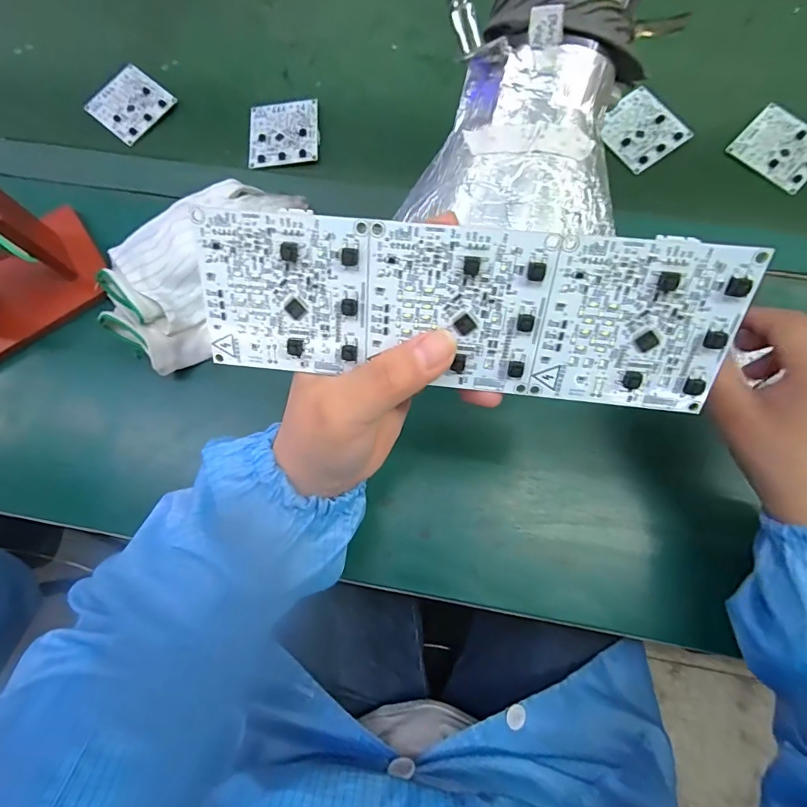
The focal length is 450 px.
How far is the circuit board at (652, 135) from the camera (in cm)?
42.8
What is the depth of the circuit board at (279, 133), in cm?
43.9
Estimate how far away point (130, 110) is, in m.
0.449
